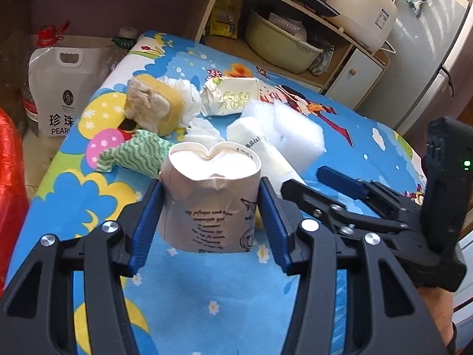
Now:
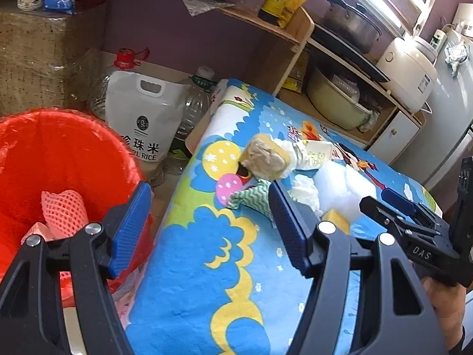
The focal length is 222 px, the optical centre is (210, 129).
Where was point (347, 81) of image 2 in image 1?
[289, 20]
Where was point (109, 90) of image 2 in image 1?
[31, 70]
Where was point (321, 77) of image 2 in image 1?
[256, 17]
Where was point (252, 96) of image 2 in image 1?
[165, 44]
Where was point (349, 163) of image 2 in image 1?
[295, 106]
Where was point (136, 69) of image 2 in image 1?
[58, 43]
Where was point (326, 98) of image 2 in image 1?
[265, 39]
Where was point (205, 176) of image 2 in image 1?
[76, 135]
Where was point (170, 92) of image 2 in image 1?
[88, 59]
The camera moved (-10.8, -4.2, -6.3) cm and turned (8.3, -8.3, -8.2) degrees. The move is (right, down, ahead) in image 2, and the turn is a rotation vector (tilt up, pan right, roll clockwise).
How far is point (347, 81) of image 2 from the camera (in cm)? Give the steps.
Match in image 1: (289, 20)
Lens distortion: too large to triangulate
Estimated depth ≈ 66.1 cm
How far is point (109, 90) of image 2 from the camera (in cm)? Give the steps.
Match in image 1: (31, 70)
Lens distortion: too large to triangulate
Estimated depth ≈ 61.4 cm
